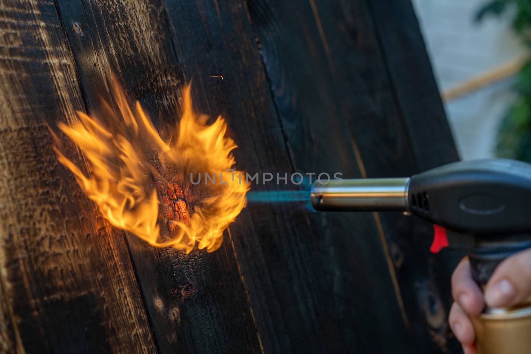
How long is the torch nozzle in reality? 6.5 cm
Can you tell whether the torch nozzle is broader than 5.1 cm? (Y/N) N
